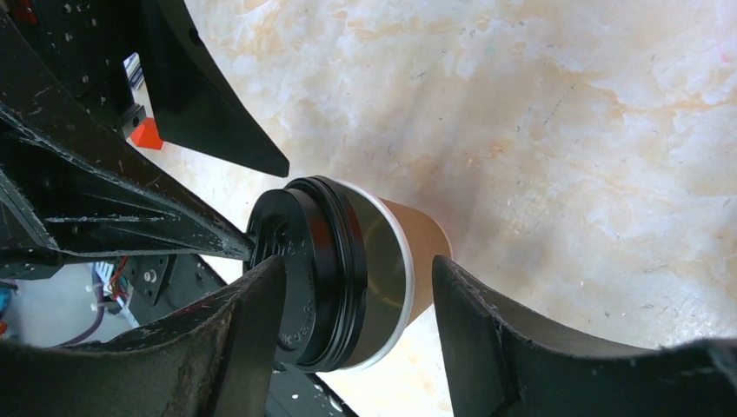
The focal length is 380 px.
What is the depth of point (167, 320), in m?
0.085
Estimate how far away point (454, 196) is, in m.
0.233
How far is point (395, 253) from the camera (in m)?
0.152
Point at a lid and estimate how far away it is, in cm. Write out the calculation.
Location: (302, 221)
Edges: (282, 189), (341, 365)
Apparent size = sqrt((341 - 282)^2 + (365 - 189)^2) = 186 px
Actual size ≈ 7.7 cm
Depth = focal length * actual size / apparent size = 380 * 7.7 / 186 = 15.7 cm
